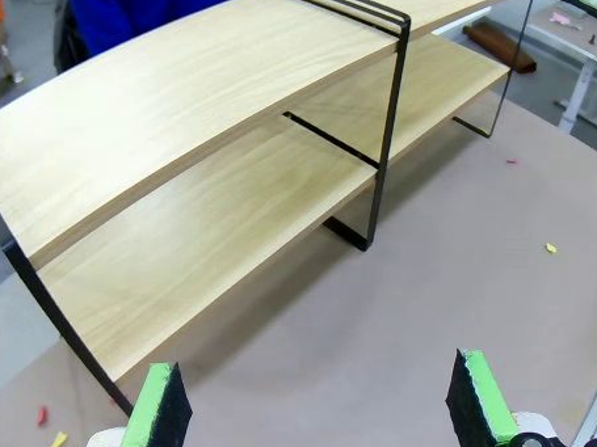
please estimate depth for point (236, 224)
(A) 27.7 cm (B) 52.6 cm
B
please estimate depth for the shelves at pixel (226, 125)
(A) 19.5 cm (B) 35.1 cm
B
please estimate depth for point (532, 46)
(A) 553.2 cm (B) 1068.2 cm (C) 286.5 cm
C
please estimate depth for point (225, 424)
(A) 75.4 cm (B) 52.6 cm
B
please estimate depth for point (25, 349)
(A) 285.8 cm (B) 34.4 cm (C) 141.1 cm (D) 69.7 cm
C
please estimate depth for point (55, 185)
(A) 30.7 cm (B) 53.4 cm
A
